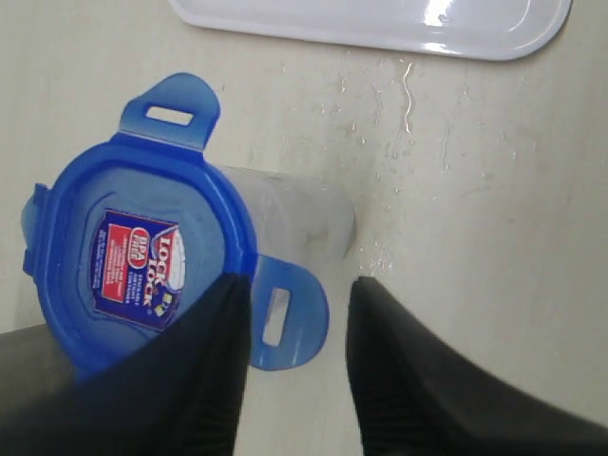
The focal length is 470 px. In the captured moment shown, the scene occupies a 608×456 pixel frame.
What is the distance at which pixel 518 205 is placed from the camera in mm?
289

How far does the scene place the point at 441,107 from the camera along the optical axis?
1.024ft

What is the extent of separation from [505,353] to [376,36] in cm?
22.1

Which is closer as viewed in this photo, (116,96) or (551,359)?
(551,359)

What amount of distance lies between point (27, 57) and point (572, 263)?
0.462 m

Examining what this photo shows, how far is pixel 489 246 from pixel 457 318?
51mm

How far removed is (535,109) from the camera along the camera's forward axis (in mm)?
285

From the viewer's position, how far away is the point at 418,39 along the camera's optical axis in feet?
1.011

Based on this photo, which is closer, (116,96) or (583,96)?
(583,96)

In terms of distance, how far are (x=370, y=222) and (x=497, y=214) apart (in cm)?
8.0

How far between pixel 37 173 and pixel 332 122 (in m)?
0.274

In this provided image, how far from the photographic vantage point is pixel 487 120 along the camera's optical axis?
0.295m

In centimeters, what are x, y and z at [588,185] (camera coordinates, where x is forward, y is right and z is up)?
(27.4, 16.6, 1.2)

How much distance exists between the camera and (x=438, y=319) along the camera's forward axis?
0.306 m

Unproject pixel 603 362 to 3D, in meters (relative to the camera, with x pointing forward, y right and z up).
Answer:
(0.271, 0.173, -0.089)

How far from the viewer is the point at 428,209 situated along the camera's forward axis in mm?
312

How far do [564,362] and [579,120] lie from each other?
0.143 metres

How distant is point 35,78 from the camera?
0.420 m

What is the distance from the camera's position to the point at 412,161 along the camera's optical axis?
0.318m

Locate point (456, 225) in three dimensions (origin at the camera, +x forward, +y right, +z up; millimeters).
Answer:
(305, 100, -12)
